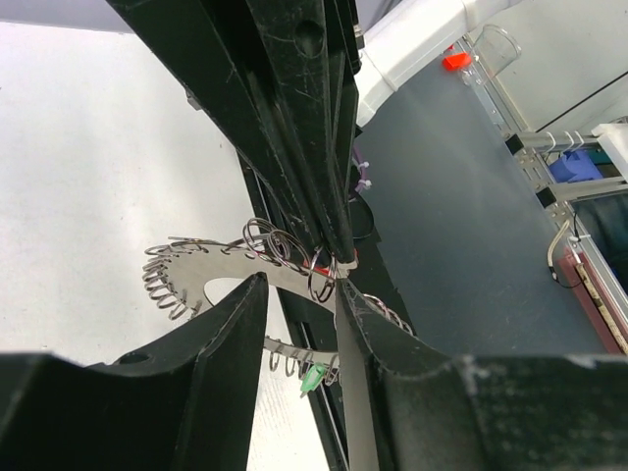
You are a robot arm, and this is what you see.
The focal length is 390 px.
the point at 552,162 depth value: 76cm
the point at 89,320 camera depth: 35cm
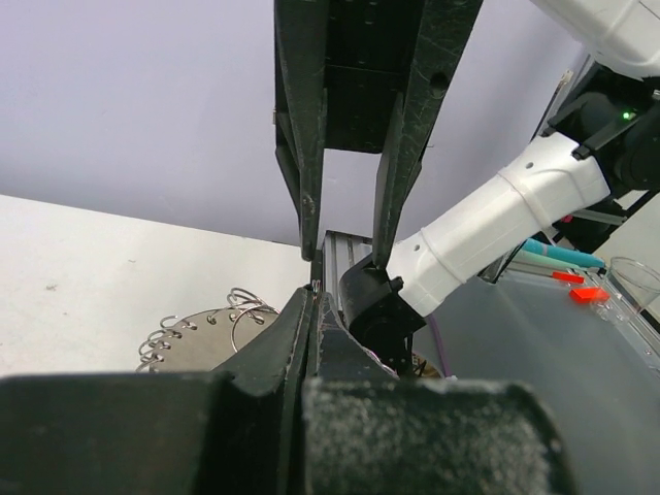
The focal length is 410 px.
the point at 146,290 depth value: 52cm
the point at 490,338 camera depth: 59cm
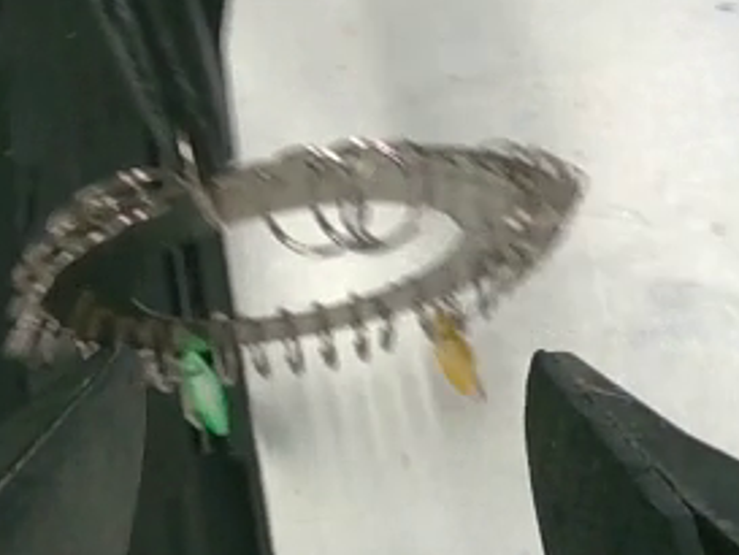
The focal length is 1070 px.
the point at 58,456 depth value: 11cm
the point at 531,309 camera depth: 41cm
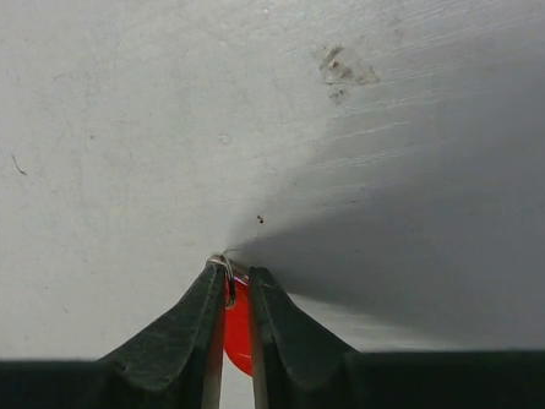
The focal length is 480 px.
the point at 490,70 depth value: 9cm
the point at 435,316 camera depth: 13cm
